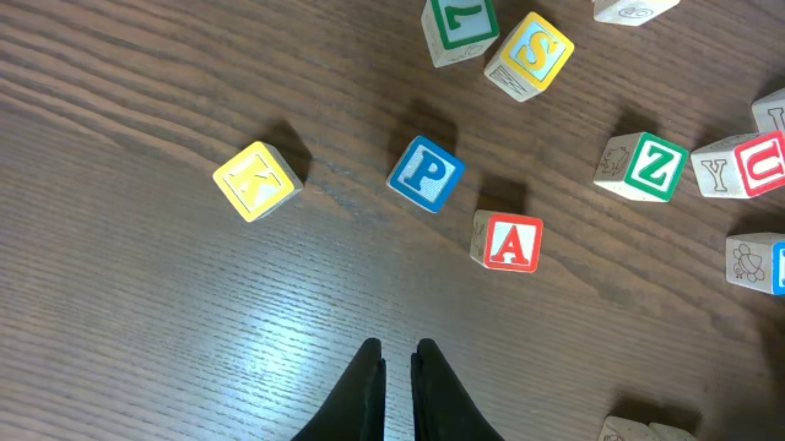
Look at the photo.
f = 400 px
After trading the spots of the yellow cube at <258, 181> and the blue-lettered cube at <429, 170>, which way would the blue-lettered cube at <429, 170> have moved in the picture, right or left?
left
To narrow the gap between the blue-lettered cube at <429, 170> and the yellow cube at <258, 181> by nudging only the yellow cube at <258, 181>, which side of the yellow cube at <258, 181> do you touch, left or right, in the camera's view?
left
